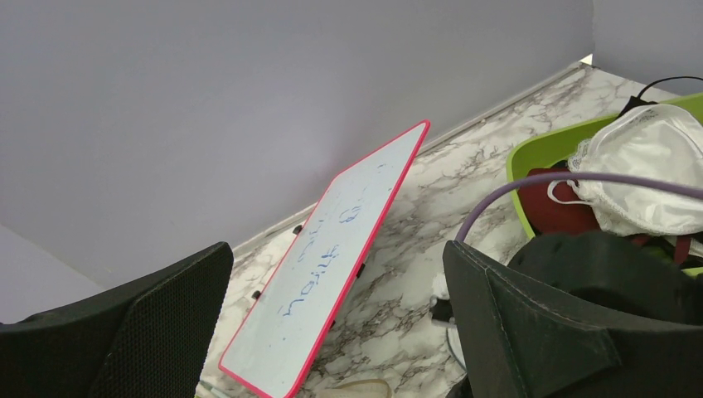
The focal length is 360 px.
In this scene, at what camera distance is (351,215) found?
20.51 inches

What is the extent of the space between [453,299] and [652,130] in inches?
17.77

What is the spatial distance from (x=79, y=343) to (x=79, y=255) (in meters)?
0.82

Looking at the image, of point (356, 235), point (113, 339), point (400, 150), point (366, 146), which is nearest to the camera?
point (113, 339)

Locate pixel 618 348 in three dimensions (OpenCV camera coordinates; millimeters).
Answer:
(39, 22, 53)

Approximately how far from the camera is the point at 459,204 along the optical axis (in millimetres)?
640

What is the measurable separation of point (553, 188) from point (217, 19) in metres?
0.55

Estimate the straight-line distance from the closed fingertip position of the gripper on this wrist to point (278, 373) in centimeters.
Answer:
29.0

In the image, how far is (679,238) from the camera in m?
0.39

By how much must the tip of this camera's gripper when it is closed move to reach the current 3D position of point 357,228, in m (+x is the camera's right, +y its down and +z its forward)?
(0.011, 0.014, 0.319)

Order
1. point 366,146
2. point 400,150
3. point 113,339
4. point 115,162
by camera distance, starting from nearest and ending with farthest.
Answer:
point 113,339
point 400,150
point 115,162
point 366,146

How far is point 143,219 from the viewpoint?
0.71 meters

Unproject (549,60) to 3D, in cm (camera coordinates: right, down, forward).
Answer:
(42.9, -31.5, 78.7)

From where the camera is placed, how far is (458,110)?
2.584 ft

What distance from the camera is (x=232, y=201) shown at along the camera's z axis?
74.2 centimetres

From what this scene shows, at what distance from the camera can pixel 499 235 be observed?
56.2cm

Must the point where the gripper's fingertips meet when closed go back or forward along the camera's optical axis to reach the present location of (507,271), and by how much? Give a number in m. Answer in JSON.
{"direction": "back", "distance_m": 0.044}

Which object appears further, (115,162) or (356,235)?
(115,162)

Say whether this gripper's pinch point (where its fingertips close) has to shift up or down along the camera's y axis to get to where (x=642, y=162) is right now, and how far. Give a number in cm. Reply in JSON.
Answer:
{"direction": "up", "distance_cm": 6.9}

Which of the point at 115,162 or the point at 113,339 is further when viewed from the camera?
the point at 115,162

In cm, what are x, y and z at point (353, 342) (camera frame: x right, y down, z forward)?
(-0.2, 20.6, 53.2)

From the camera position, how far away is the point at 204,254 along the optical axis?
122 millimetres

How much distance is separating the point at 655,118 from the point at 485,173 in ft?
0.90

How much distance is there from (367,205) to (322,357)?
0.24 m

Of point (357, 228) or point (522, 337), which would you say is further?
point (357, 228)

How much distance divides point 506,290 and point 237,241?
77.5 centimetres

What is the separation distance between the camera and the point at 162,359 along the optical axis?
0.304ft
